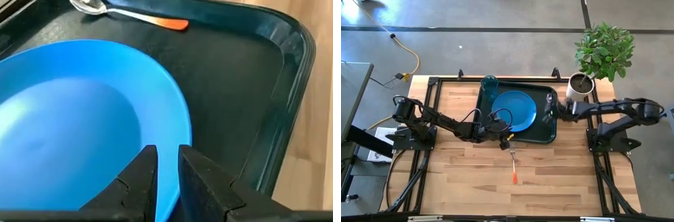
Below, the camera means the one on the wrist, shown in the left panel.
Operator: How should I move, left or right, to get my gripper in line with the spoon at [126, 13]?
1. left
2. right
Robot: 1
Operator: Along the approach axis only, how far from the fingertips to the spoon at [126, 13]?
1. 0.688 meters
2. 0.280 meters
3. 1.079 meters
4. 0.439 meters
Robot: 2
